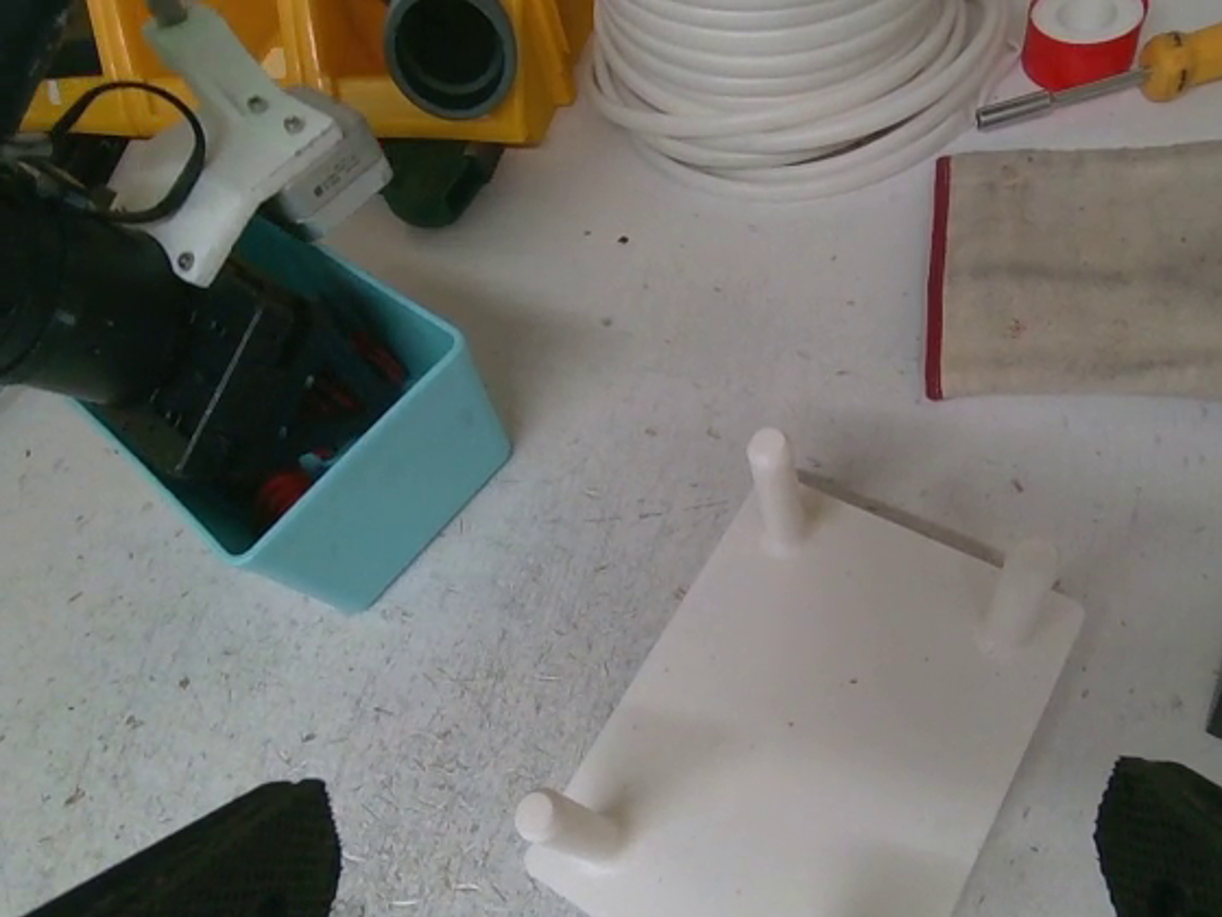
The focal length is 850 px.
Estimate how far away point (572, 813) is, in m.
0.224
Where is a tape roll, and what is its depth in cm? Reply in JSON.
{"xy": [1079, 42], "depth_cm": 37.3}
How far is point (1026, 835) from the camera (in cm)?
25.6
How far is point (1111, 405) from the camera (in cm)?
31.6
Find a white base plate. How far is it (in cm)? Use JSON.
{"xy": [801, 765], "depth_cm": 26.5}
